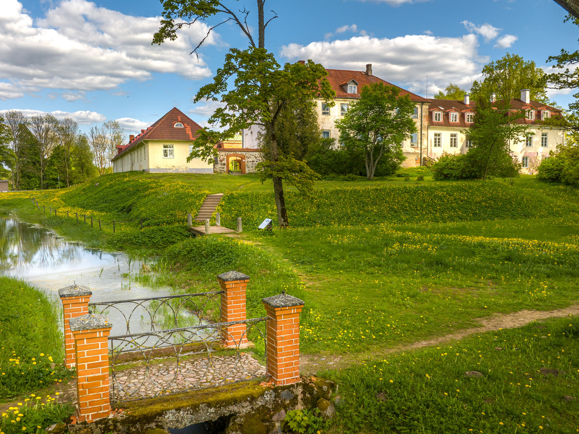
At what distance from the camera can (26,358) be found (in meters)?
7.22

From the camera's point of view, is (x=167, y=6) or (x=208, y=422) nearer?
(x=208, y=422)

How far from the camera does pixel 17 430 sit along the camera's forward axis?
15.8 feet

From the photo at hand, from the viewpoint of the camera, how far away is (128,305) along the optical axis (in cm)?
1179

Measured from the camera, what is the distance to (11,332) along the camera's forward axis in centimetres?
856

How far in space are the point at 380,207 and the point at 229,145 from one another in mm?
37124

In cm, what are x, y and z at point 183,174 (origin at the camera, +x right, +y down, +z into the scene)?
(-1023, -415, 4060)

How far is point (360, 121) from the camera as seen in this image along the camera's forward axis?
3741cm

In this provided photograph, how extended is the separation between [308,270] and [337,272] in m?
1.00

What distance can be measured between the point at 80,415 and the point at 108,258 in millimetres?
14589

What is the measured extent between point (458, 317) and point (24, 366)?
815 centimetres

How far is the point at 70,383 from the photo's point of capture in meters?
6.27

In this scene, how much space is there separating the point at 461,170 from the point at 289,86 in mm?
24230

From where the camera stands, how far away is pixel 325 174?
132 feet

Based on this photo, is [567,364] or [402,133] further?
[402,133]

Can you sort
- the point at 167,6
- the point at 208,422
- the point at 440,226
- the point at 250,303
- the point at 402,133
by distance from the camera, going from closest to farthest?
the point at 208,422, the point at 250,303, the point at 167,6, the point at 440,226, the point at 402,133

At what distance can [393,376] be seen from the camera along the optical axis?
19.9ft

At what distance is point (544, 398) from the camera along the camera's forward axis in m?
5.23

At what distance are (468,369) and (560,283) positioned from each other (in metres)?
6.99

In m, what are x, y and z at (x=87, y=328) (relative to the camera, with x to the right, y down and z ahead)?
(-2.26, 1.24, 4.73)

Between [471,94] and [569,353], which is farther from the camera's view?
[471,94]

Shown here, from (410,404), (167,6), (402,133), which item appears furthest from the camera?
(402,133)

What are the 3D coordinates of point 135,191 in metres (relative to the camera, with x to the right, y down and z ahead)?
(-12.69, -2.10, 34.84)
